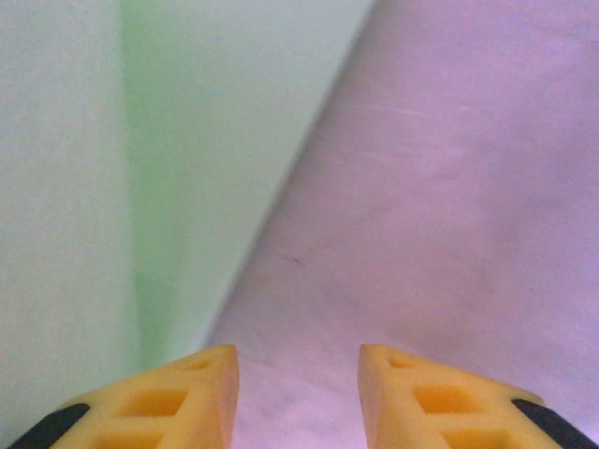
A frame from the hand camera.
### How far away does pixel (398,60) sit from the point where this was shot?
Looks like 9.2 cm.

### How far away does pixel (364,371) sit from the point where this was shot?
Looks like 8.6 cm.

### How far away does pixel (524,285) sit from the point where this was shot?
Looks like 8.6 cm.

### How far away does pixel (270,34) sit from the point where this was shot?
Looks like 10.9 cm.

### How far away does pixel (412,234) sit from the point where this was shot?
Looks like 9.7 cm.

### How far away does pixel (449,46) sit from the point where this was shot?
Looks like 8.6 cm.

